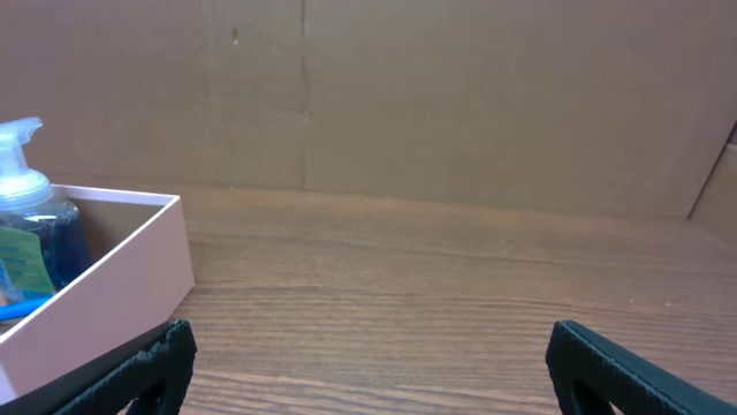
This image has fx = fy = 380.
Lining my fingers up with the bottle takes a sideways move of 268 mm to the left.
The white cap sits 342 mm from the gripper's fingertips.
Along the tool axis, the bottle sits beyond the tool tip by 190 mm.
